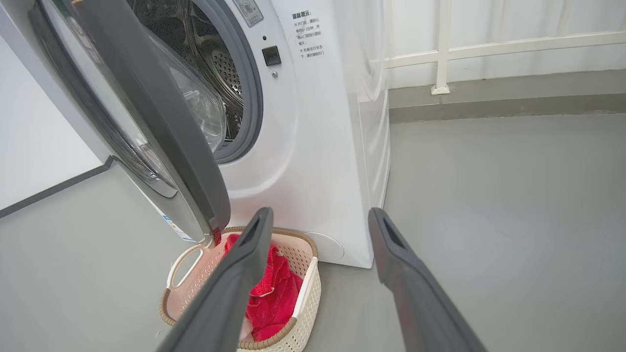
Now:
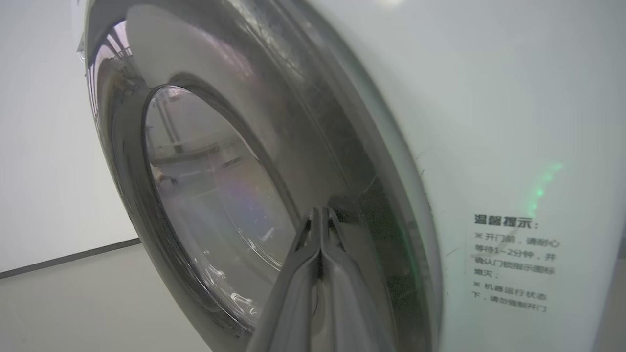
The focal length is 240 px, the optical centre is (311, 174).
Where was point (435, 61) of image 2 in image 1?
out of view
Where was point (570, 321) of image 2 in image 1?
[329, 52]
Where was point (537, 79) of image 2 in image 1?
out of view
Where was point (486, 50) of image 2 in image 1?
out of view
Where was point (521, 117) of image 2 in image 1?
out of view
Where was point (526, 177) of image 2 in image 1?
out of view
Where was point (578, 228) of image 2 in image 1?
[320, 11]
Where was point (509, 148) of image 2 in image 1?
out of view
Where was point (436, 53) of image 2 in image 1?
out of view
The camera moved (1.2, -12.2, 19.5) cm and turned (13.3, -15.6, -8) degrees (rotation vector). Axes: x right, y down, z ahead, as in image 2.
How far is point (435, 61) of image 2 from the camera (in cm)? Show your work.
In image 1: out of view, so can't triangulate
Depth by eye: about 8.6 cm
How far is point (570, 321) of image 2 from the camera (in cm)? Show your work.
In image 1: (329, 52)
Lens distortion: too large to triangulate
Depth by eye: about 8.5 cm
